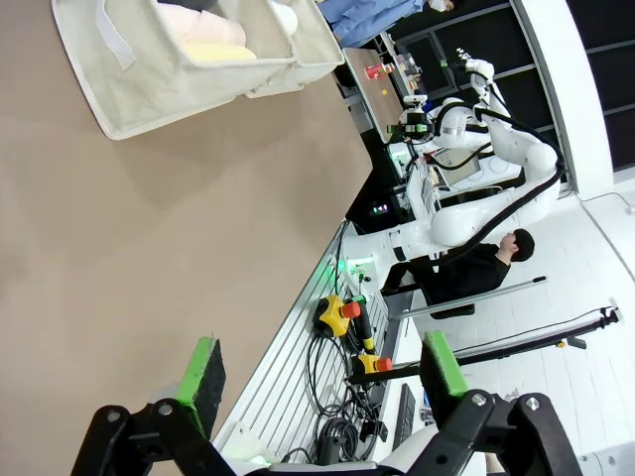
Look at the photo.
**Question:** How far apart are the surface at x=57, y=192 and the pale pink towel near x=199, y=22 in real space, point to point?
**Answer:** about 0.29 m

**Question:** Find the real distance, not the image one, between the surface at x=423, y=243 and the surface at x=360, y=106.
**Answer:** about 1.36 m

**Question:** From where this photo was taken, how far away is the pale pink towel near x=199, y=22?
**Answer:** about 0.40 m

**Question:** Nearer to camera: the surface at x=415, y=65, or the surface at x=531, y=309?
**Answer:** the surface at x=531, y=309

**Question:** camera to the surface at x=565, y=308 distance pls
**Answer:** about 2.72 m

